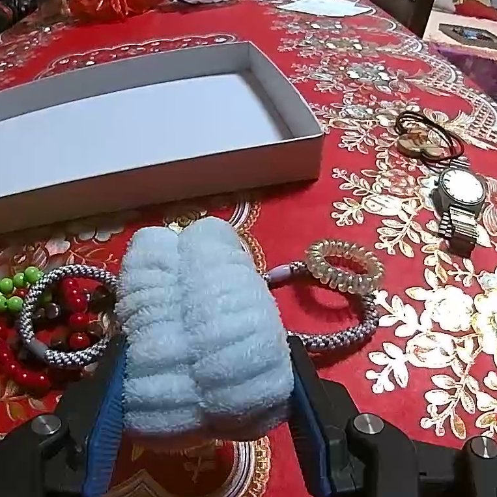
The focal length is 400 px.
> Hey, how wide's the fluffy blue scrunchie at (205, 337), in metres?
about 0.046 m
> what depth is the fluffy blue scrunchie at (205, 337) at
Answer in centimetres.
about 10.3 cm
